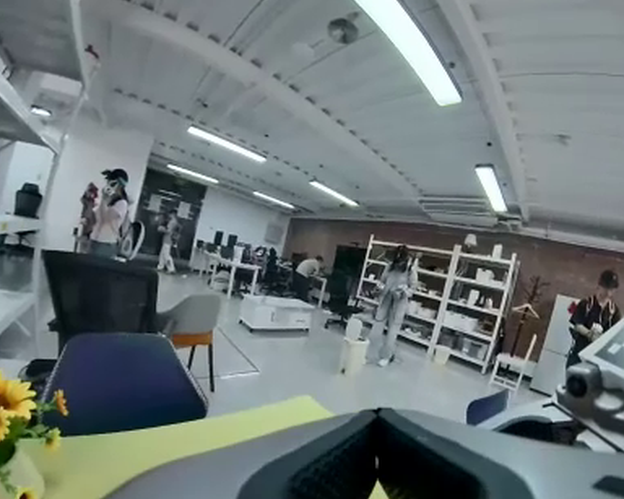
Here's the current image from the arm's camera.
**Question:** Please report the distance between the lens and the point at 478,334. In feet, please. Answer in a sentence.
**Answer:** From where the picture was taken, the point at 478,334 is about 10.1ft away.

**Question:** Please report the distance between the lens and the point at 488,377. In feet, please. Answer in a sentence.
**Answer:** From where the picture was taken, the point at 488,377 is about 9.0ft away.

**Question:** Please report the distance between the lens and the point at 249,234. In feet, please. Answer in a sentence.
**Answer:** From where the picture was taken, the point at 249,234 is about 18.4ft away.

